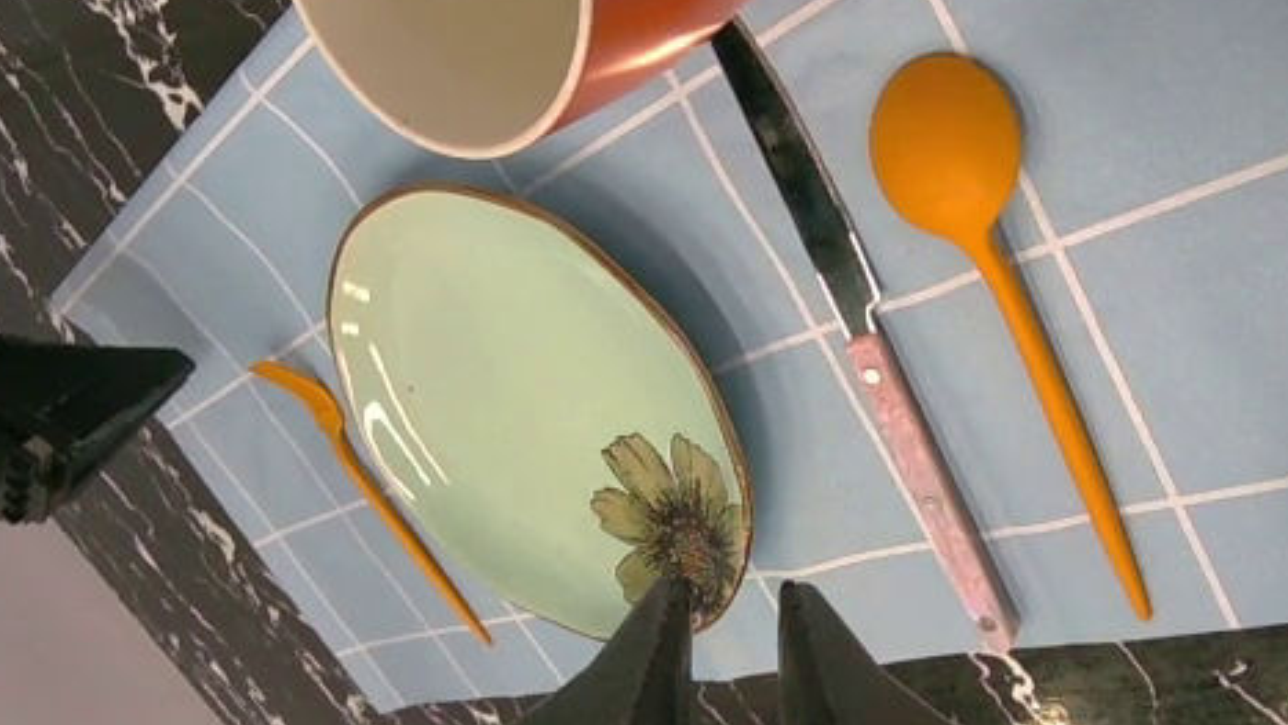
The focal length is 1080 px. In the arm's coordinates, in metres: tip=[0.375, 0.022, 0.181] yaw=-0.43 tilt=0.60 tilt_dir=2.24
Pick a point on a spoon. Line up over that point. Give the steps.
Spoon: pixel (944, 133)
Spot straight below the gripper: (1095, 195)
Gap right in the picture ~ -0.035 m
Gap up in the picture ~ 0.014 m
Picture right, in the arm's axes = (cos(yaw), sin(yaw)) = (cos(-0.43), sin(-0.43)) = (0.909, -0.417)
Picture up, in the arm's axes = (-sin(yaw), cos(yaw)) = (0.417, 0.909)
Move = gap right * picture right + gap up * picture up = -0.035 * (0.909, -0.417) + 0.014 * (0.417, 0.909) = (-0.026, 0.027) m
New position = tip + move = (0.375, 0.022) + (-0.026, 0.027) = (0.349, 0.049) m
Length of the move = sqrt((-0.026)**2 + 0.027**2) = 0.037 m
Lined up already (within 0.02 m)? 0.037 >= 0.02, so no
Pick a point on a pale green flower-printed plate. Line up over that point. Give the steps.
Pale green flower-printed plate: pixel (541, 417)
Spot straight below the gripper: (1095, 195)
Gap right in the picture ~ -0.193 m
Gap up in the picture ~ -0.126 m
Picture right, in the arm's axes = (cos(yaw), sin(yaw)) = (cos(-0.43), sin(-0.43)) = (0.909, -0.417)
Picture up, in the arm's axes = (-sin(yaw), cos(yaw)) = (0.417, 0.909)
Move = gap right * picture right + gap up * picture up = -0.193 * (0.909, -0.417) + (-0.126) * (0.417, 0.909) = (-0.228, -0.034) m
New position = tip + move = (0.375, 0.022) + (-0.228, -0.034) = (0.147, -0.012) m
Length of the move = sqrt((-0.228)**2 + (-0.034)**2) = 0.231 m
Lined up already (within 0.02 m)? 0.231 >= 0.02, so no
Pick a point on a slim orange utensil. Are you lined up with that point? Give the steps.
Slim orange utensil: pixel (302, 387)
Spot straight below the gripper: (1095, 195)
Gap right in the picture ~ -0.347 m
Gap up in the picture ~ -0.160 m
Picture right, in the arm's axes = (cos(yaw), sin(yaw)) = (cos(-0.43), sin(-0.43)) = (0.909, -0.417)
Picture up, in the arm's axes = (-sin(yaw), cos(yaw)) = (0.417, 0.909)
Move = gap right * picture right + gap up * picture up = -0.347 * (0.909, -0.417) + (-0.160) * (0.417, 0.909) = (-0.382, -0.001) m
New position = tip + move = (0.375, 0.022) + (-0.382, -0.001) = (-0.007, 0.021) m
Length of the move = sqrt((-0.382)**2 + (-0.001)**2) = 0.382 m
Lined up (within 0.02 m)? 0.382 >= 0.02, so no
